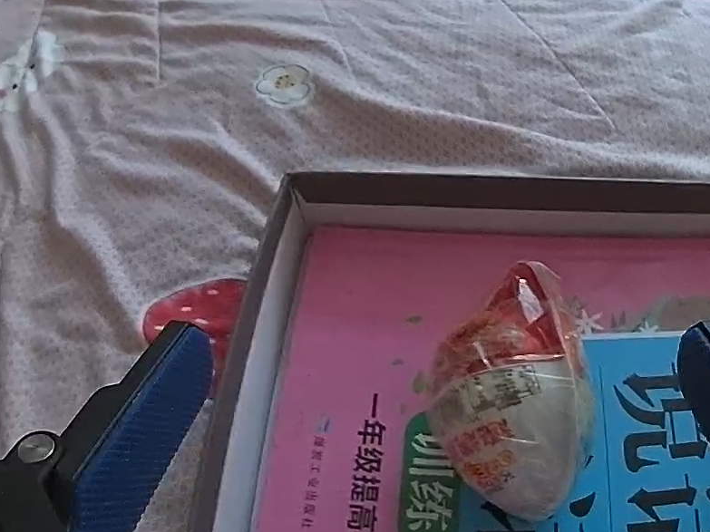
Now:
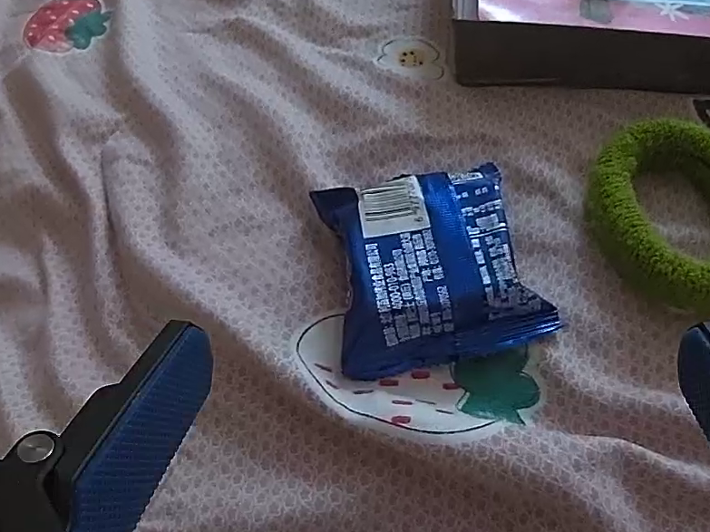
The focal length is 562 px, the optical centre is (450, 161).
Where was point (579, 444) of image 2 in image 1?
out of view
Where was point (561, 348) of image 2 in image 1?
out of view
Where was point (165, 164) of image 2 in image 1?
out of view
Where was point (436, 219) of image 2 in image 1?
out of view
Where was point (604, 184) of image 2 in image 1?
out of view
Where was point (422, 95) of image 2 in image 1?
out of view
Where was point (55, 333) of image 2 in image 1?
out of view
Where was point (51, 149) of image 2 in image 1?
out of view
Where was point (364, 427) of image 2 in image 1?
out of view
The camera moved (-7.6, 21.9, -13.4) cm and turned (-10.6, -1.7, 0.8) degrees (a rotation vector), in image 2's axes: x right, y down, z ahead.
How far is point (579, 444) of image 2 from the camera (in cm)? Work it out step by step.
Match in image 1: out of view, so can't triangulate
Estimated depth: about 15.3 cm
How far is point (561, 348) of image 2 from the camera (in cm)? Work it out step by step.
Match in image 1: out of view, so can't triangulate
Estimated depth: about 17.9 cm
